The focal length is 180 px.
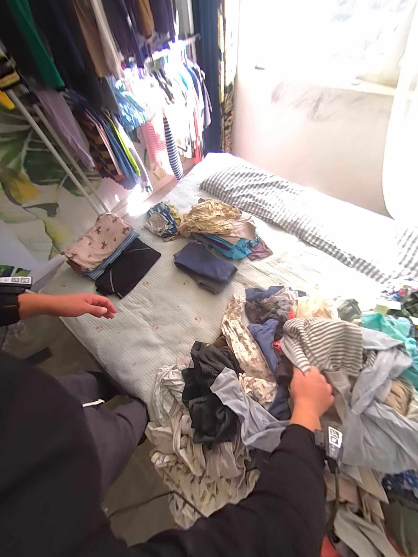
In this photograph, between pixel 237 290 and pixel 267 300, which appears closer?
pixel 267 300

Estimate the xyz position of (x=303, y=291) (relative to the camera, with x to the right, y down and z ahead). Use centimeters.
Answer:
(52.4, 7.3, 98.1)

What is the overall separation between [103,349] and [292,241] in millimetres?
1301

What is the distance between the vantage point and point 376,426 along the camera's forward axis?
0.480m

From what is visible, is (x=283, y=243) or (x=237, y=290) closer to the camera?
(x=237, y=290)

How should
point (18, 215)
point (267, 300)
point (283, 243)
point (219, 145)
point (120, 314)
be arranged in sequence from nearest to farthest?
point (267, 300) → point (120, 314) → point (283, 243) → point (18, 215) → point (219, 145)

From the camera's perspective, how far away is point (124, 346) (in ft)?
3.012

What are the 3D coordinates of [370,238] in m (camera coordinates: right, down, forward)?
(0.993, -0.244, 1.089)

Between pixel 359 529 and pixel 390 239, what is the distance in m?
1.284

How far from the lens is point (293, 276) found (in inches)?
41.64

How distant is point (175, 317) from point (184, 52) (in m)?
2.144

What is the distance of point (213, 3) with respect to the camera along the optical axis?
4.371 feet

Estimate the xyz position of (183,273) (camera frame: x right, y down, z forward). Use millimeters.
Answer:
(-164, -33, 1122)

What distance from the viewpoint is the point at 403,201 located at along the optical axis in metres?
1.204

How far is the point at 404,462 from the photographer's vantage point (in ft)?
1.441

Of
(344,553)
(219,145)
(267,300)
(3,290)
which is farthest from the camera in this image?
(219,145)

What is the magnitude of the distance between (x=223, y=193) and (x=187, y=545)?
5.228 feet

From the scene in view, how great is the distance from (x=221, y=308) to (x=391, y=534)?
0.854 metres

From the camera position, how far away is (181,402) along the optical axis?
74.8 cm

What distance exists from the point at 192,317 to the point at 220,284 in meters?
0.239

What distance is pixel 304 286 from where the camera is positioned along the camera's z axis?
1.019 m

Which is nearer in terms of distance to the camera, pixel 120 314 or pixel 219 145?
pixel 120 314

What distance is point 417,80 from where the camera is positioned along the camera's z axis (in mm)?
823
